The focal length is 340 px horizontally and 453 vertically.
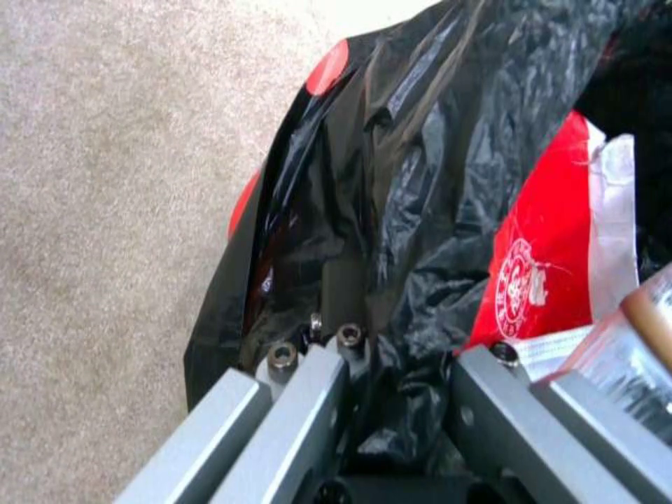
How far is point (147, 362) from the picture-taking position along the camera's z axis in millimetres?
330

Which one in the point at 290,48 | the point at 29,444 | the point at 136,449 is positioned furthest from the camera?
the point at 290,48

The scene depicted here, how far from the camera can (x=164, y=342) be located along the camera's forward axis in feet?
1.120

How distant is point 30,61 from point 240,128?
210 millimetres

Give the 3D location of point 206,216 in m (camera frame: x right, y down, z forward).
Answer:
(-0.146, -0.030, 0.390)

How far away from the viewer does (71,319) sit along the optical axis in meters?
0.299

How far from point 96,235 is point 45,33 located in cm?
16.4

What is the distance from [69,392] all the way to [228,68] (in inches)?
13.59

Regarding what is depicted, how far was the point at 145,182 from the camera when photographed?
0.358 m

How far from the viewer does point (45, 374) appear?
28.4 centimetres

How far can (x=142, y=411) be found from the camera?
322mm

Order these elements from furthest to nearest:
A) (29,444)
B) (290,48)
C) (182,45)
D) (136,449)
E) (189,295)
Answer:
(290,48) → (182,45) → (189,295) → (136,449) → (29,444)

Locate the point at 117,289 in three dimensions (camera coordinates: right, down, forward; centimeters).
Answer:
(-20.7, 2.7, 32.3)

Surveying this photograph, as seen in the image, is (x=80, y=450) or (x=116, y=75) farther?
(x=116, y=75)

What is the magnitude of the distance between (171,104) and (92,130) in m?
0.088

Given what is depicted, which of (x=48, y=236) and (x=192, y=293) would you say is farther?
(x=192, y=293)

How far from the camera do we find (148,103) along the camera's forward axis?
0.382 metres

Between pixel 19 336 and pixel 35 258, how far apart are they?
1.96 inches

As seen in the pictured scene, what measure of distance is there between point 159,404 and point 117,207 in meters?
0.151

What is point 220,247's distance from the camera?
391 millimetres

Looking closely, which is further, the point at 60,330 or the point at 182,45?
the point at 182,45

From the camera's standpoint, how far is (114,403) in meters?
0.309

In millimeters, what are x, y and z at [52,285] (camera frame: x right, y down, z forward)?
(-247, 23, 296)
